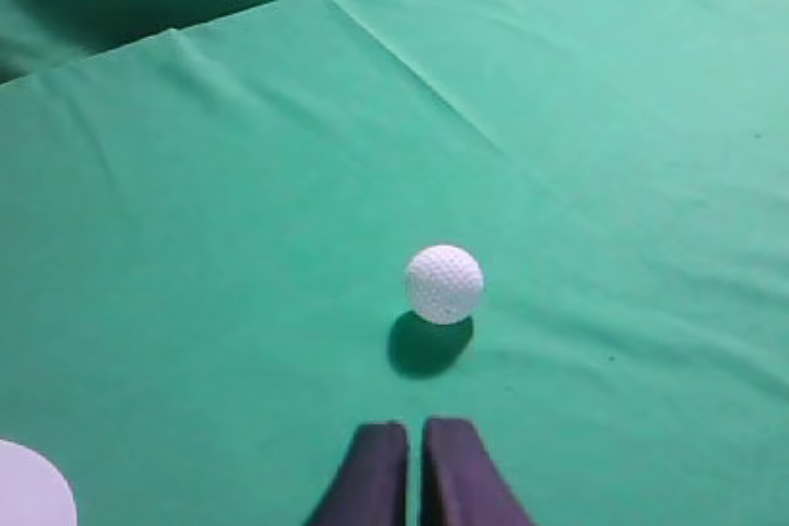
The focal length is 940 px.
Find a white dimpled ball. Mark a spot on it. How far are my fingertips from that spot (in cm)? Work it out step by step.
Where the fingertips would meet: at (418, 493), depth ≈ 12.0 cm
White dimpled ball: at (446, 281), depth ≈ 44.6 cm
Forward = object depth - fingertip depth = 44.6 - 12.0 = 32.6 cm
Right of the fingertips ≈ 1.9 cm
Down from the fingertips ≈ -1.4 cm
Total distance = √(forward² + right² + down²) = √(32.6² + 1.9² + (-1.4)²) = 32.7 cm
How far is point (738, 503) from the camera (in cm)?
38.4
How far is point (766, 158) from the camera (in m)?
0.557
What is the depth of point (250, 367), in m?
0.467
